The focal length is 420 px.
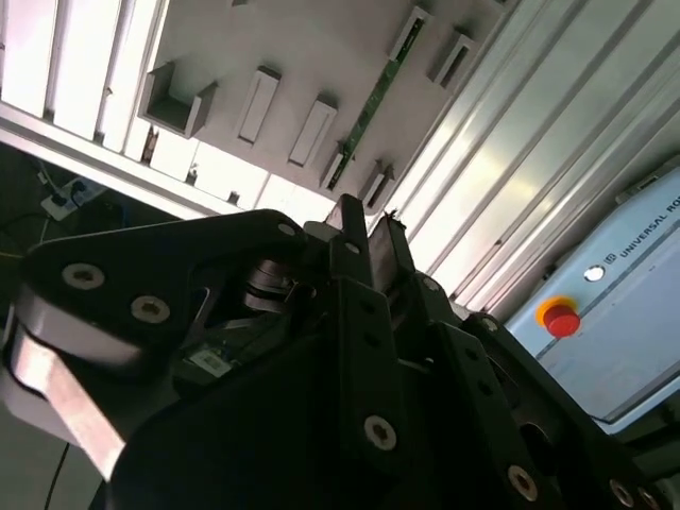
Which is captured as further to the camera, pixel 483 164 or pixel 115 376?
pixel 483 164

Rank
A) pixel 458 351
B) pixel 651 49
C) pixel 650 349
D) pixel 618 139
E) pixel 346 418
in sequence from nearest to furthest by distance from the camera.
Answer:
pixel 346 418
pixel 458 351
pixel 651 49
pixel 618 139
pixel 650 349

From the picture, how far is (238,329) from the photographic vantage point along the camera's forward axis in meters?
0.102

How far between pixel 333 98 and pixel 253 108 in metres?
0.061

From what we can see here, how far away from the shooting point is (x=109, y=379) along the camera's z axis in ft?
0.222

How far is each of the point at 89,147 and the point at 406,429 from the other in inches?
14.84

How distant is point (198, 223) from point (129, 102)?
29.2 centimetres

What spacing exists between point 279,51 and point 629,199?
29.7 centimetres

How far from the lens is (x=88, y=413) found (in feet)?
0.213

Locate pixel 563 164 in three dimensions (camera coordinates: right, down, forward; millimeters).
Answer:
(191, -75, 353)

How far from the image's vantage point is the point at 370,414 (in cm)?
6.6

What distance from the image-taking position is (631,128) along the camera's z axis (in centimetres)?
33.5

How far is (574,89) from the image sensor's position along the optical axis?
320mm

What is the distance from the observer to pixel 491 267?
1.356ft

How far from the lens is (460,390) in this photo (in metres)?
0.082

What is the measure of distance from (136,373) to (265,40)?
0.940 ft

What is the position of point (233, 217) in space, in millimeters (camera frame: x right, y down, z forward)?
(-26, -9, 104)

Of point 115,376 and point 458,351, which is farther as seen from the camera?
point 458,351

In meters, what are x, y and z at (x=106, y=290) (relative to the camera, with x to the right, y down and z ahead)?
(-0.039, 0.006, 0.070)

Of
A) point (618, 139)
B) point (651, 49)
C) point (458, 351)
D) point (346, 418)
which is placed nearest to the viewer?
point (346, 418)

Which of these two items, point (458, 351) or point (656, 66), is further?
point (656, 66)

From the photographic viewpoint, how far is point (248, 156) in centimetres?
34.5

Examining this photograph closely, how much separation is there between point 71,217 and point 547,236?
1353 mm
